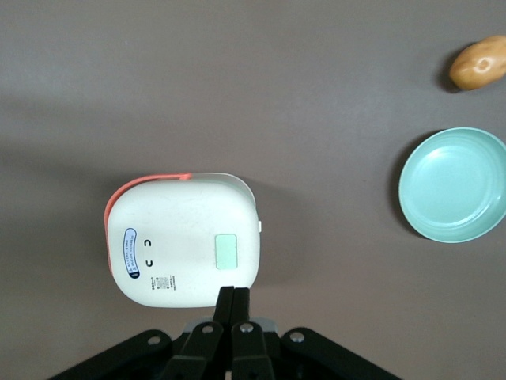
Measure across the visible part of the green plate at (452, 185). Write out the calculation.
Actual size ≈ 19.9 cm
Edge pixels: (452, 128), (452, 242)
Apparent size = 242 - 128 = 114 px
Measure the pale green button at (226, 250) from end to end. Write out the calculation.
Actual size ≈ 4.3 cm
Edge pixels: (226, 234), (226, 268)
Apparent size = 268 - 234 = 34 px
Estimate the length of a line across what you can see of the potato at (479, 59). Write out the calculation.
Actual size ≈ 6.5 cm
Edge pixels: (472, 45), (490, 82)
Apparent size = sqrt((490 - 472)^2 + (82 - 45)^2) = 41 px
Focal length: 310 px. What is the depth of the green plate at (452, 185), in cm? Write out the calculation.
Distance from the camera = focal length * actual size / apparent size = 310 * 19.9 / 114 = 54.1 cm
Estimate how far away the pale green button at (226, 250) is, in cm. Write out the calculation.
Distance from the camera = focal length * actual size / apparent size = 310 * 4.3 / 34 = 39.2 cm
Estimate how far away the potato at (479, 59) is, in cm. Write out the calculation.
Distance from the camera = focal length * actual size / apparent size = 310 * 6.5 / 41 = 49.1 cm
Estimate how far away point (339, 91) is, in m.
0.514
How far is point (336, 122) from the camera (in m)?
0.522
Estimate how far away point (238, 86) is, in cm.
51.4
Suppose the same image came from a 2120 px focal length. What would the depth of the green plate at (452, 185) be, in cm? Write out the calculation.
Distance from the camera = focal length * actual size / apparent size = 2120 * 19.9 / 114 = 370.1 cm
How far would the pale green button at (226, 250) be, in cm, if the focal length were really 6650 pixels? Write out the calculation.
Distance from the camera = focal length * actual size / apparent size = 6650 * 4.3 / 34 = 841.0 cm
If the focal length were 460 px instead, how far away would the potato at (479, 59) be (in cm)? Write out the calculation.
Distance from the camera = focal length * actual size / apparent size = 460 * 6.5 / 41 = 72.9 cm
